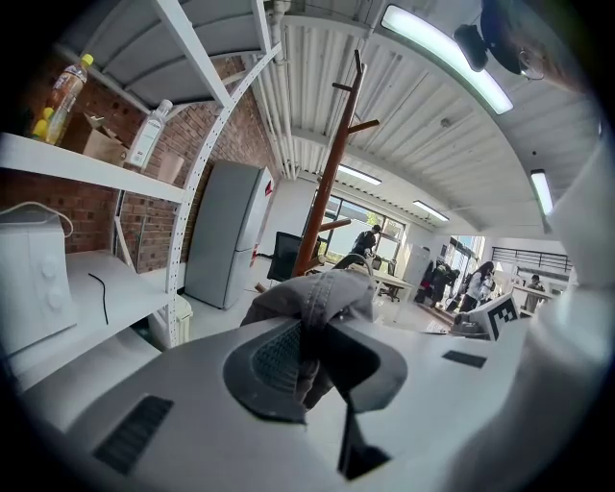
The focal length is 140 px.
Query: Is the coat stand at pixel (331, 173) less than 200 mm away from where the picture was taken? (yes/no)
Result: No.
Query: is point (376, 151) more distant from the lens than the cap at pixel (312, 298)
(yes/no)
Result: Yes.
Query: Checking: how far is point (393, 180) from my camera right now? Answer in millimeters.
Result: Around 2935 mm.
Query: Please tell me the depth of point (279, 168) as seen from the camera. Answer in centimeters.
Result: Around 358.6 cm.
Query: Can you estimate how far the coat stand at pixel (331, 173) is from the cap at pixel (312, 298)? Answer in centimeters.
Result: Around 31.3 cm.
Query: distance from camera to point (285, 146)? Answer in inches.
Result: Around 101.0 in.
